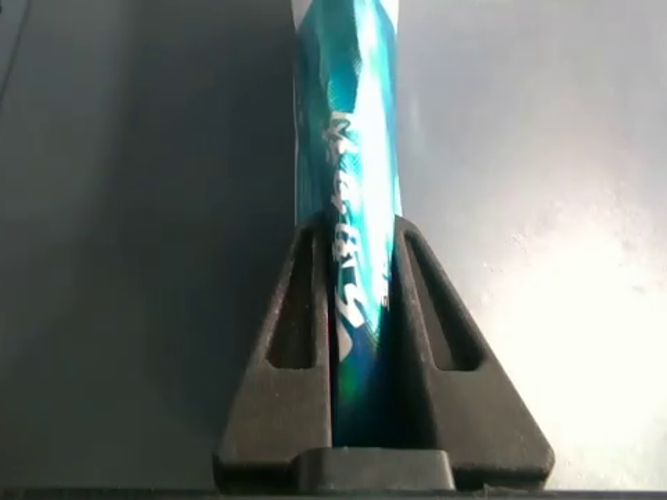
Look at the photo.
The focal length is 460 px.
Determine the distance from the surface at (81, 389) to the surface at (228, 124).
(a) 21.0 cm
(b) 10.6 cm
(b)
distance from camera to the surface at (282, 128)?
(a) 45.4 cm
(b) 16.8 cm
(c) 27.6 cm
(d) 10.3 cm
(b)
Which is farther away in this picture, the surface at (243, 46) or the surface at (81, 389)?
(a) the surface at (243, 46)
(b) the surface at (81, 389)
(a)
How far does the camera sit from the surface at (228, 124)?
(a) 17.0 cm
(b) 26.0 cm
(a)
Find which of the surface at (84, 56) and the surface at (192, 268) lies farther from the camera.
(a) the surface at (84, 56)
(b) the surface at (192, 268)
(a)
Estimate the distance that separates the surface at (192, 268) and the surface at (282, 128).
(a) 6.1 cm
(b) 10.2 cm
(a)
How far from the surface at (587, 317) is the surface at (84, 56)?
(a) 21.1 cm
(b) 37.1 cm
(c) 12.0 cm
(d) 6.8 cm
(a)
